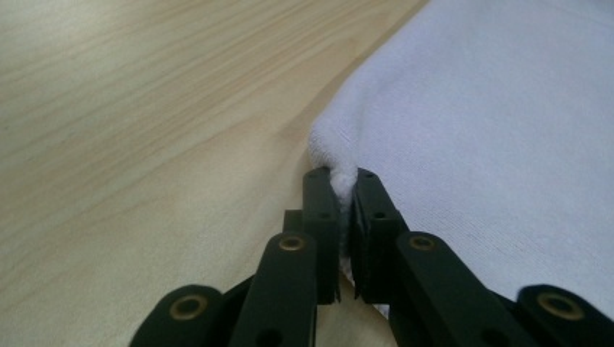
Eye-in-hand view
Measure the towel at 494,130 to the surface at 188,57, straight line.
around 0.148 m
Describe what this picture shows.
A black two-fingered gripper pinches the edge of a pale, bluish-white cloth lying on a light wood-grain surface.
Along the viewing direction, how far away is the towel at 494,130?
around 0.155 m
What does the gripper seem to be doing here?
Gripping the edge of a cloth, perhaps to fold or move it
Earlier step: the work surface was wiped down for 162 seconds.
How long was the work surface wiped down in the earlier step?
162 seconds
